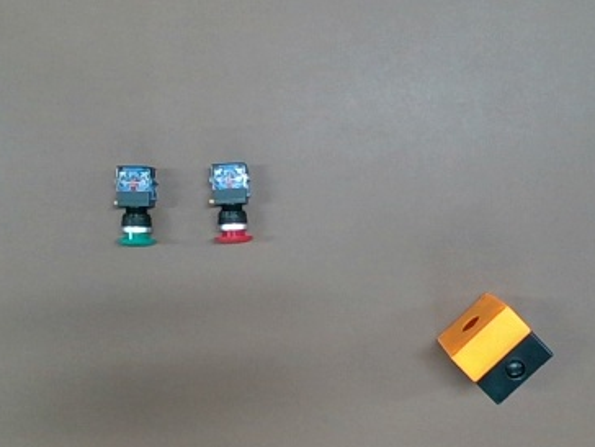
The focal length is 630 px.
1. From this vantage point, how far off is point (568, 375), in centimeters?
65.2 centimeters
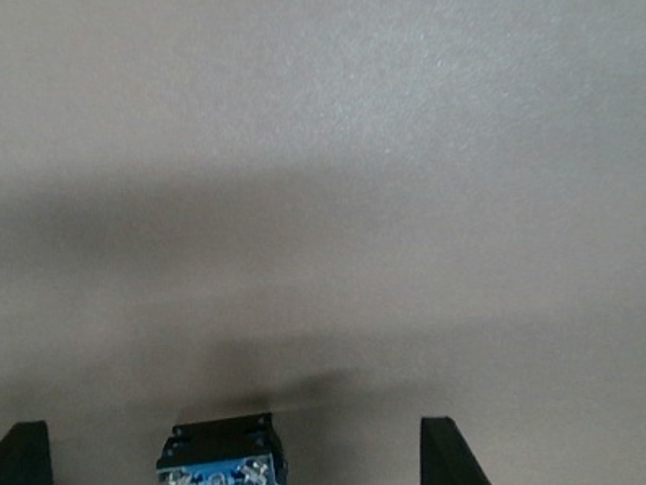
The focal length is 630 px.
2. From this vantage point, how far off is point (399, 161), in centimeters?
19.2 centimeters
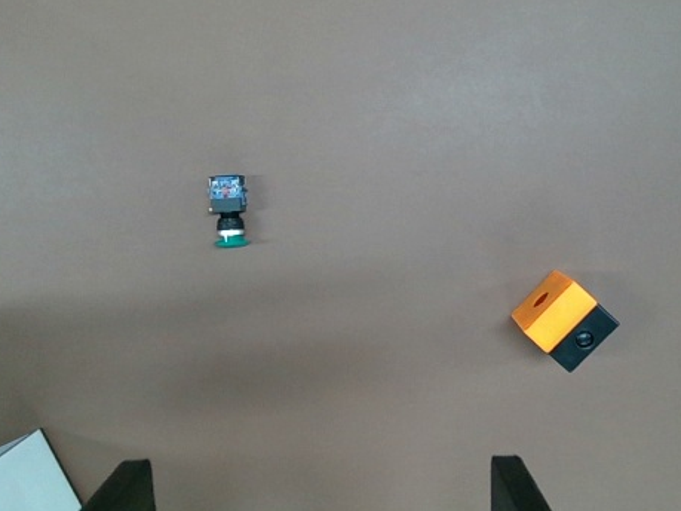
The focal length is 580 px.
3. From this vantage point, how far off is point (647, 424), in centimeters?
64.7 centimeters
